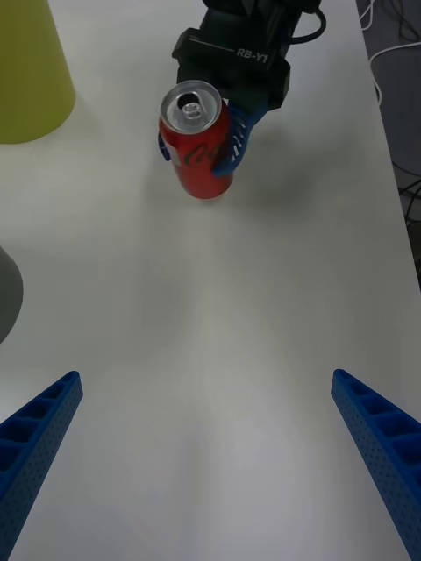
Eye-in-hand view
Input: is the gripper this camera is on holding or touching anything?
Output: no, its two blue fingers at the bottom are open with nothing between them.
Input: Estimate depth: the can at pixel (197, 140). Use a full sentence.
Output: The can at pixel (197, 140) appears at a camera distance of 28.9 centimetres.
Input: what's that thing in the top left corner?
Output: it's a yellow-green, rounded object, only partly in view, standing on the white surface.
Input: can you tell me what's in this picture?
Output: a white table with a red drink can held by another black and blue robot gripper near the top, a yellow-green object and a grey object at the left, some cables off to the right, and two blue gripper fingers at the bottom.
